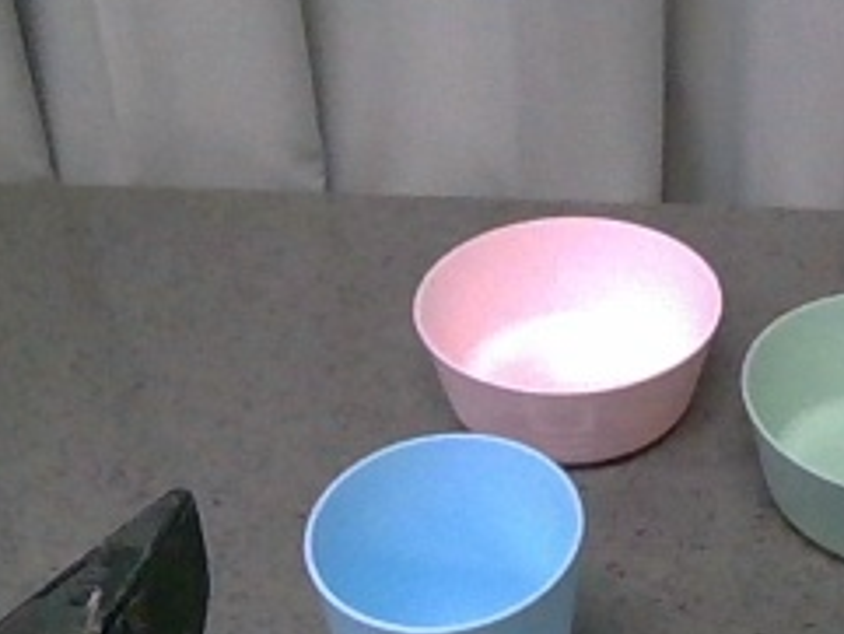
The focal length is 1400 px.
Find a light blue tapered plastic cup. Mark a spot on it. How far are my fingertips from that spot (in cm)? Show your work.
Where the fingertips would meet: at (745, 529), depth ≈ 10.0 cm
Light blue tapered plastic cup: at (443, 541), depth ≈ 42.9 cm
Ahead = object depth - fingertip depth = 42.9 - 10.0 = 32.9 cm
Right of the fingertips ≈ -6.7 cm
Down from the fingertips ≈ 7.7 cm
Distance = √(ahead² + right² + down²) = √(32.9² + (-6.7)² + 7.7²) = 34.4 cm
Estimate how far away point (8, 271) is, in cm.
64.7
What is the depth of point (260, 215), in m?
0.691
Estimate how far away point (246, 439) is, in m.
0.543
